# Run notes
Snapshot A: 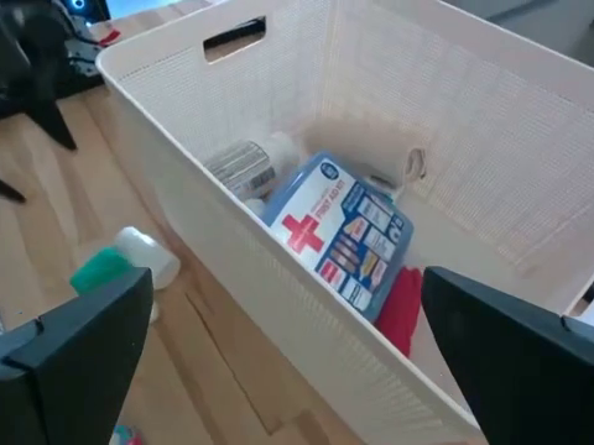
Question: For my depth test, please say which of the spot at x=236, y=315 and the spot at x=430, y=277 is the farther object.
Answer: the spot at x=236, y=315

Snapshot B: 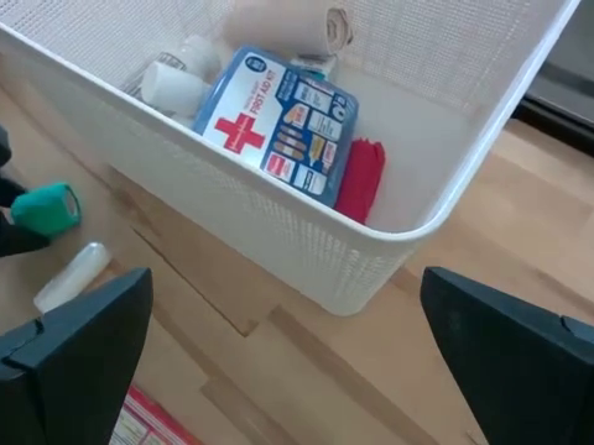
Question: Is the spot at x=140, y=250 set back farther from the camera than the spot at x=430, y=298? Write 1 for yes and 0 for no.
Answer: 1

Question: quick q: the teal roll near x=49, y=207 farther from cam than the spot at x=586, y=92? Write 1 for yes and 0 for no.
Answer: 0

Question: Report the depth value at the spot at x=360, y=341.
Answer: around 13.7 inches

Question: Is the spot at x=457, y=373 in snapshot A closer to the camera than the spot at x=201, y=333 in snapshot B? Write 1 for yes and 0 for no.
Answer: 1

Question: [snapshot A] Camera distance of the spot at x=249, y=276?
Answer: around 12.3 inches

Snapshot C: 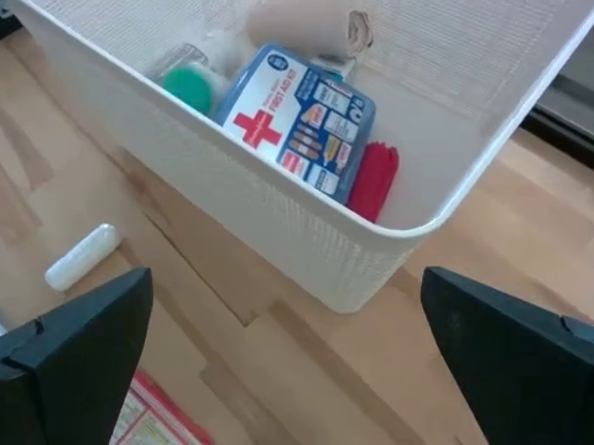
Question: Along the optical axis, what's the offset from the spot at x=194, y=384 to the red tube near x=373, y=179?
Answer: around 2.6 inches

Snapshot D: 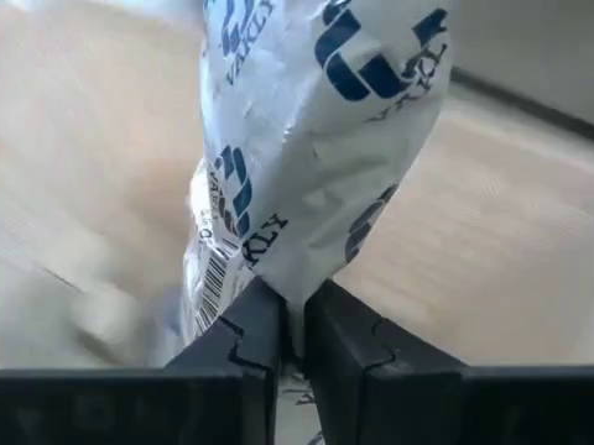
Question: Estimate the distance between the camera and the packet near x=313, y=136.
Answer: around 3.0 inches

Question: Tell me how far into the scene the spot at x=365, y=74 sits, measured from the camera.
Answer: around 2.8 inches

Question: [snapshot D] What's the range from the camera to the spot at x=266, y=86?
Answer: around 3.1 inches

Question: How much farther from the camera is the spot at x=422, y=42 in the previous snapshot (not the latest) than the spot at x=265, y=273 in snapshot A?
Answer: 5.5 inches

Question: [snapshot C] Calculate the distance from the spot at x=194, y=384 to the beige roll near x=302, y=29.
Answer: around 16.1 inches

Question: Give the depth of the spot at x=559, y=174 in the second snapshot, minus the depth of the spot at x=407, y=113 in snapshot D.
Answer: 13.6 inches

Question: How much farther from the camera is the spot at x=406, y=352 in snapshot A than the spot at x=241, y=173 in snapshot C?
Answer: 7.0 inches

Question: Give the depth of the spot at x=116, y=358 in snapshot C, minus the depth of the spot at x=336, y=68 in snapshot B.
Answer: -15.1 inches

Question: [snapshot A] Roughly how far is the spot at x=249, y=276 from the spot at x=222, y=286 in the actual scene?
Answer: around 4.8 inches

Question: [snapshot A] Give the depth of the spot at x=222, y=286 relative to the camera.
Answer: around 16.7 inches

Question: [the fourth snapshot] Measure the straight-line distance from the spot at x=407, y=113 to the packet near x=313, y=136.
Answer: around 0.7 inches

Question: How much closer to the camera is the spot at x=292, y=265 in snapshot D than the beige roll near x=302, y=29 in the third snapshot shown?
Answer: 15.8 inches

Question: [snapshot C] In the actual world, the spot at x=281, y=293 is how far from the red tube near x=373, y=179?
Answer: around 5.6 inches

